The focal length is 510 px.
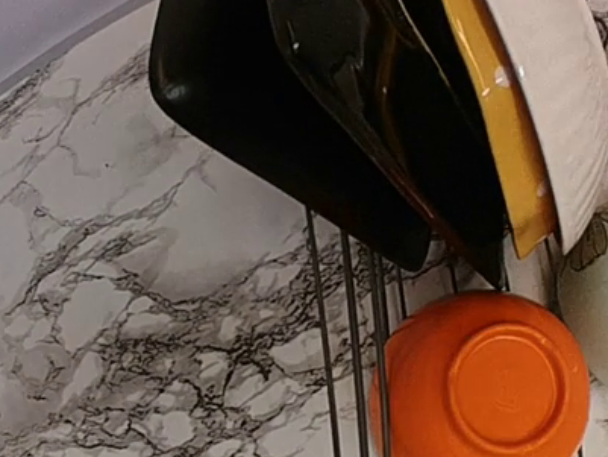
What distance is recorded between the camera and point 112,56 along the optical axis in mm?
395

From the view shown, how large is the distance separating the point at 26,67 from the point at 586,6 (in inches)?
17.40

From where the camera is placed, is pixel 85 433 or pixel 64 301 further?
pixel 64 301

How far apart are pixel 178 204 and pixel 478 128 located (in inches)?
8.57

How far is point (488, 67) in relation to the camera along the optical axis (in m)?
0.148

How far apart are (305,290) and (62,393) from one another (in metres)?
0.172

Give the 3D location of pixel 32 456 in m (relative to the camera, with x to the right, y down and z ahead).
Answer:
(-0.178, 0.148, 0.281)

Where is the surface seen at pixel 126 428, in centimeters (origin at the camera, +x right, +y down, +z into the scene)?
(-10.7, 12.1, 28.1)

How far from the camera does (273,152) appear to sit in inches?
6.57

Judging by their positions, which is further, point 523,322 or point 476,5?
point 523,322

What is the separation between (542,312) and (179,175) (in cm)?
24.1

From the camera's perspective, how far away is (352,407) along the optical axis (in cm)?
27.1

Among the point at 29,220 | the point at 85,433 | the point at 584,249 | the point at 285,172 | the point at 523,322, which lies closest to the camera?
the point at 285,172

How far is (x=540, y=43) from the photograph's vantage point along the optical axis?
145 millimetres

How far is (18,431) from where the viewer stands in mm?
288

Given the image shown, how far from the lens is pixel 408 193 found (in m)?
0.153

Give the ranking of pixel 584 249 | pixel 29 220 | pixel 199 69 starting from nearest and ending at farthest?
pixel 199 69 → pixel 584 249 → pixel 29 220

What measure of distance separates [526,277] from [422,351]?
106mm

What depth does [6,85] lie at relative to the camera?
1.340 feet

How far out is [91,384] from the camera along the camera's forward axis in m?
0.294

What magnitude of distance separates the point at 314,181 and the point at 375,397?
4.71 inches

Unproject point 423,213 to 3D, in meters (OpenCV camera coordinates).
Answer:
(0.040, -0.005, 0.167)

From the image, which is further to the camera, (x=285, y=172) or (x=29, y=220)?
(x=29, y=220)
